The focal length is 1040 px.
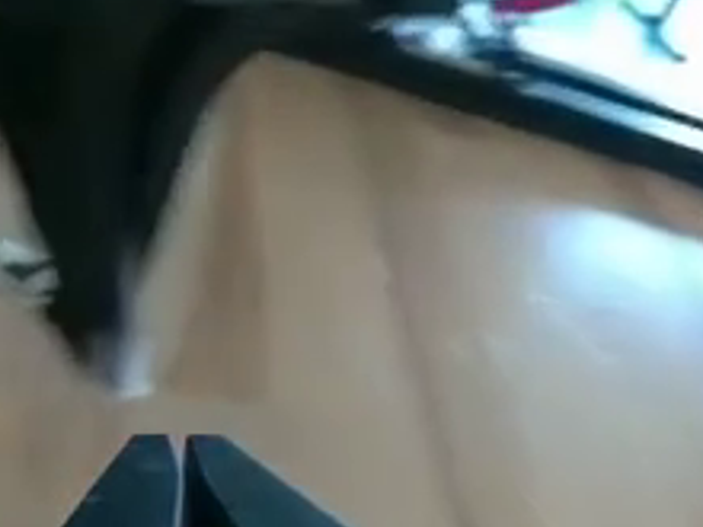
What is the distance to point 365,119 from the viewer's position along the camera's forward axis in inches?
20.05

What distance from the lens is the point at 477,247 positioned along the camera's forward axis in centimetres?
44.7

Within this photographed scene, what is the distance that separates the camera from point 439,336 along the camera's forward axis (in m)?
0.38

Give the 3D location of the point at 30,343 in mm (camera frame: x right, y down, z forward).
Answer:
(-89, 22, 281)

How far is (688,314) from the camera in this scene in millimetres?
476

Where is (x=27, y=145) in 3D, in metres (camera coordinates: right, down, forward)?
(-0.065, -0.024, 0.204)

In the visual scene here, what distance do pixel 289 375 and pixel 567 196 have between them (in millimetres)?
249

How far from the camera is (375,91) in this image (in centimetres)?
54.6

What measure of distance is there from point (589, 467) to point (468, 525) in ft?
0.21

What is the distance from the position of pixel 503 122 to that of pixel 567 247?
117 mm

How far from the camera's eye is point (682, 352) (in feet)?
1.45

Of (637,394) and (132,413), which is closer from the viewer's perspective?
(132,413)

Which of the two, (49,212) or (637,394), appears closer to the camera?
(49,212)

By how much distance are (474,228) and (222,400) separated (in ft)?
0.63

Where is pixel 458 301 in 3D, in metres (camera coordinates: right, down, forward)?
(0.037, 0.014, 0.402)

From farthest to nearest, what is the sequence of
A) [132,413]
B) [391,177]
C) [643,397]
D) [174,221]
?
1. [391,177]
2. [643,397]
3. [174,221]
4. [132,413]

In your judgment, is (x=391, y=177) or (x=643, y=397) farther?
(x=391, y=177)

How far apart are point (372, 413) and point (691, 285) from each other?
22.5 centimetres

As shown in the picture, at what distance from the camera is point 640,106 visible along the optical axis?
620 mm

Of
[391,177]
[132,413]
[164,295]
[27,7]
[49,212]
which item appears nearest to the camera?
[27,7]

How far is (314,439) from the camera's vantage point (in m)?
0.30

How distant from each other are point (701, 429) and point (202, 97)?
0.827 ft

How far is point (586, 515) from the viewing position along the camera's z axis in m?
0.33
